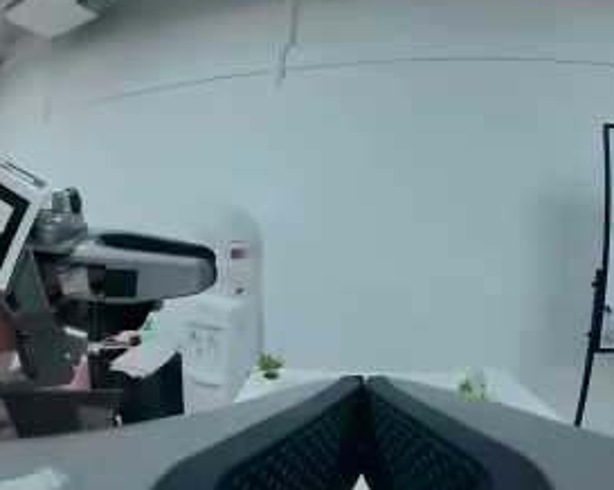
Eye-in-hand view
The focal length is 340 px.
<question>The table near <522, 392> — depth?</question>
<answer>2.9 ft</answer>
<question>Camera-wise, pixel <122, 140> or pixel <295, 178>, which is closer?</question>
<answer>Pixel <295, 178></answer>
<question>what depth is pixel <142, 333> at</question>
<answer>6.5 ft</answer>
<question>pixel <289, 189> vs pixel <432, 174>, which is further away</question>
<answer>Pixel <289, 189></answer>
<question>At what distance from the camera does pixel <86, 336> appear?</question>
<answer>0.8 ft</answer>
